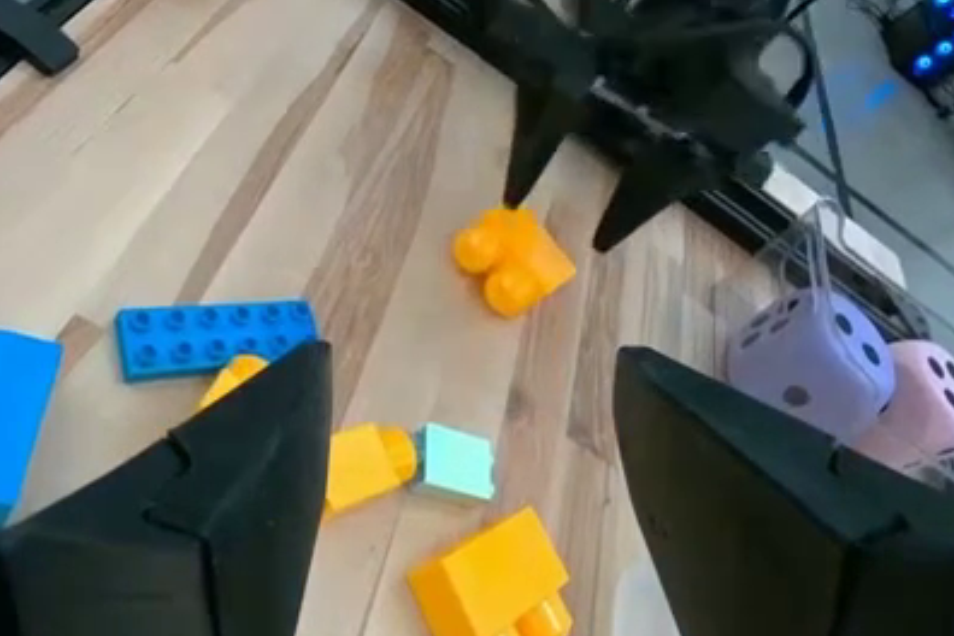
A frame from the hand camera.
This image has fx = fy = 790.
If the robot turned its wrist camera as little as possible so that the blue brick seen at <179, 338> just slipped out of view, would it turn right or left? right
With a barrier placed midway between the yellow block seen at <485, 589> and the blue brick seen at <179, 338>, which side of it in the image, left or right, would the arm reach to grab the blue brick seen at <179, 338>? left
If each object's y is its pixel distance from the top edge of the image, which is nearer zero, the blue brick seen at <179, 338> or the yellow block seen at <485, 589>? the blue brick
